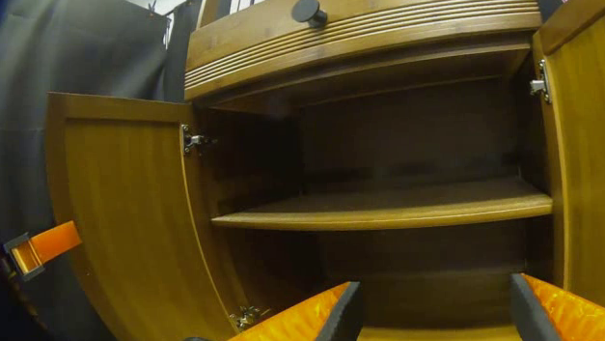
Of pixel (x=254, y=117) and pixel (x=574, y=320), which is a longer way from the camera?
pixel (x=254, y=117)
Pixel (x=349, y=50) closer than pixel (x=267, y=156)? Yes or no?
yes
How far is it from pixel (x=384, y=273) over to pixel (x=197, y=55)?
758 mm
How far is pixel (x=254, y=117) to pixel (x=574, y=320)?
713 mm
